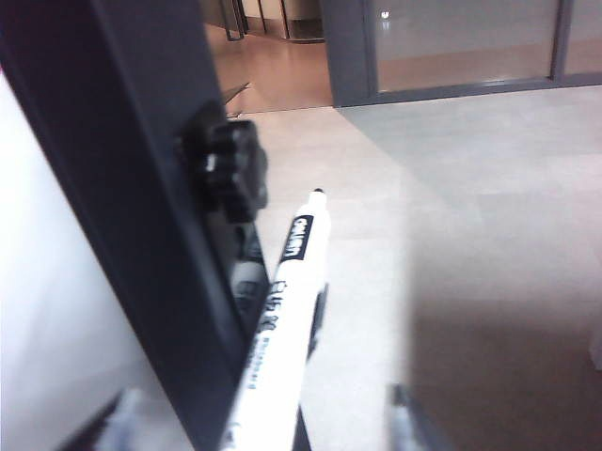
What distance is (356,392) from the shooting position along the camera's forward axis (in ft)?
3.586

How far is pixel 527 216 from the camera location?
1592mm

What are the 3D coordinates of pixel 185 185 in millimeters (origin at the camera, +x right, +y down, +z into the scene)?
(-25, -8, 88)

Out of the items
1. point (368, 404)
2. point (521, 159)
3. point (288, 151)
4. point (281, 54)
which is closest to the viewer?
point (368, 404)

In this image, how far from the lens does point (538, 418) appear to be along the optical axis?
95.9 cm

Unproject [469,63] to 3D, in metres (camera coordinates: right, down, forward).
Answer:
(1.015, -1.000, 2.671)

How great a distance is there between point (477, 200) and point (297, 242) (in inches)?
68.63

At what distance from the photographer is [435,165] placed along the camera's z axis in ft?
6.695

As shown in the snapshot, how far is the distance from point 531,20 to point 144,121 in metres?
2.970

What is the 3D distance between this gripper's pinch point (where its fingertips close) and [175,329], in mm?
36

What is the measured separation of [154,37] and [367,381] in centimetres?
114.0

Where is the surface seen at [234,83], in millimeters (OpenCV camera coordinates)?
(-590, -1161, 3524)

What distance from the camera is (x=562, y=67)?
2572 millimetres

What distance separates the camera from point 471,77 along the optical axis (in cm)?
271.3

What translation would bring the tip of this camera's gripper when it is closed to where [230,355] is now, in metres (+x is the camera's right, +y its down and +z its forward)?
(-0.011, -0.002, 0.018)

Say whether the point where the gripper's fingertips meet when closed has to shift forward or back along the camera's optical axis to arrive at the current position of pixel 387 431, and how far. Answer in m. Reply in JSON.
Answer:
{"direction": "forward", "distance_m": 0.902}

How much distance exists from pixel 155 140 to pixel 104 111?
0.036 feet

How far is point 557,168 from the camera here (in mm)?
1853

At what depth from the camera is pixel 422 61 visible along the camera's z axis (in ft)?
8.918

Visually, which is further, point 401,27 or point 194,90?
point 401,27

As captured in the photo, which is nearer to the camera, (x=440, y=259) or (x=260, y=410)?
(x=260, y=410)

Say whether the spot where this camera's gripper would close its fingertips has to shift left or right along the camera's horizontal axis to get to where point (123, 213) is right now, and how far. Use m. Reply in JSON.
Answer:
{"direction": "left", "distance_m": 0.032}

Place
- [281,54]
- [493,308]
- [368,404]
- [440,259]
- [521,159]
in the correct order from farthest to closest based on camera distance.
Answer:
[281,54] → [521,159] → [440,259] → [493,308] → [368,404]

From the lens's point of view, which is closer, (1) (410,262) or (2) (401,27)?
(1) (410,262)

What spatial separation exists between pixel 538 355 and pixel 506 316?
0.144 meters

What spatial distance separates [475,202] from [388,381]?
92.2 cm

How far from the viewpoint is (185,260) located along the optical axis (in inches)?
3.79
